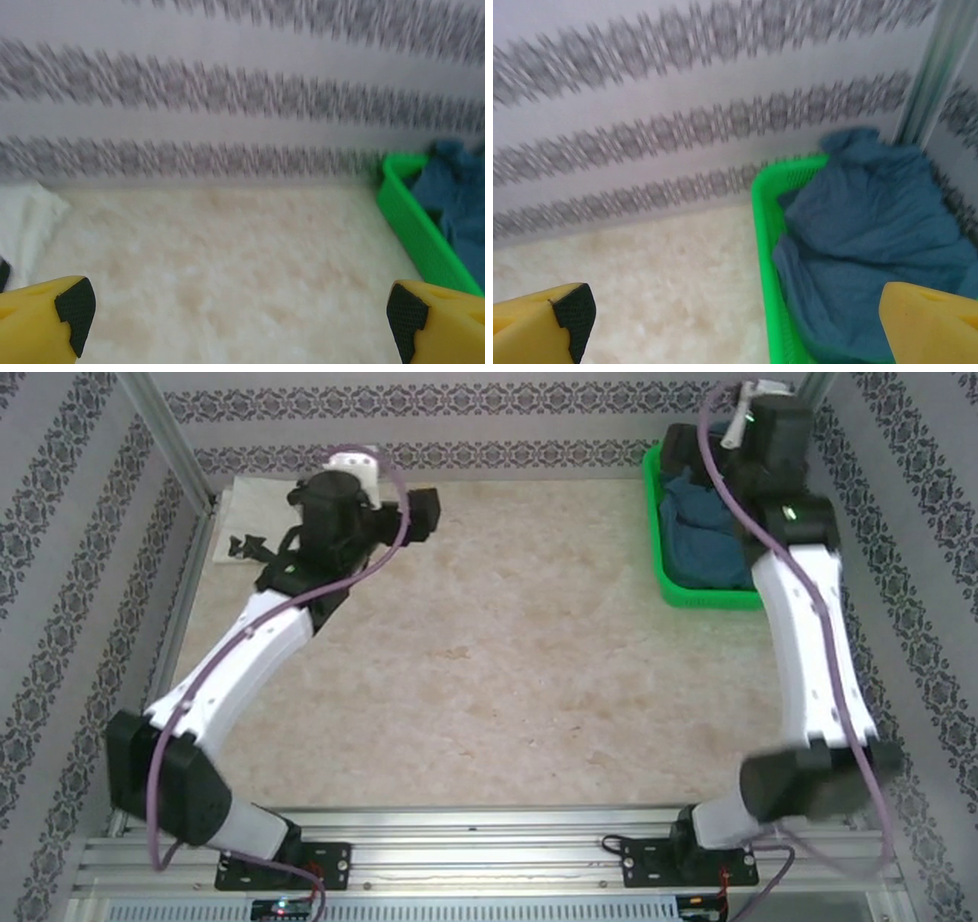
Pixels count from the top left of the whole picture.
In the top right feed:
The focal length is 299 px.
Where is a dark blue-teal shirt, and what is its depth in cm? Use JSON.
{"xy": [864, 242], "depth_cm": 44.6}
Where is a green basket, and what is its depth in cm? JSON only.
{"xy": [765, 251], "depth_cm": 42.6}
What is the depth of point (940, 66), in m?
0.400
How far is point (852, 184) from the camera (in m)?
0.506
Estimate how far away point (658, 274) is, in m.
0.535
